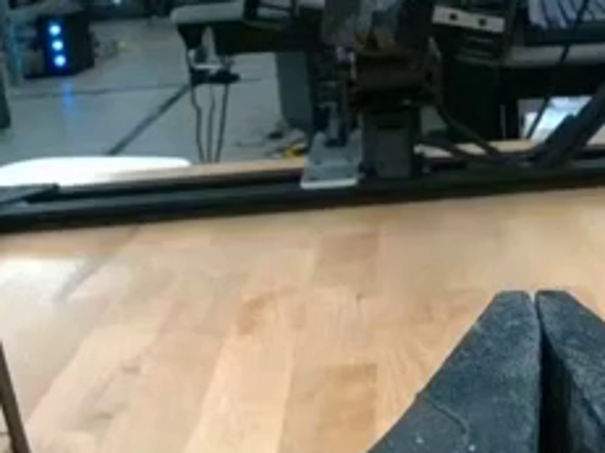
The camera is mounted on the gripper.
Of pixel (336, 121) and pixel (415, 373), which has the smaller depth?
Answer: pixel (415, 373)
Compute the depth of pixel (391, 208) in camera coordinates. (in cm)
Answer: 75.3
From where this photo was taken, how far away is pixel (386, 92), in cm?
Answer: 75.0
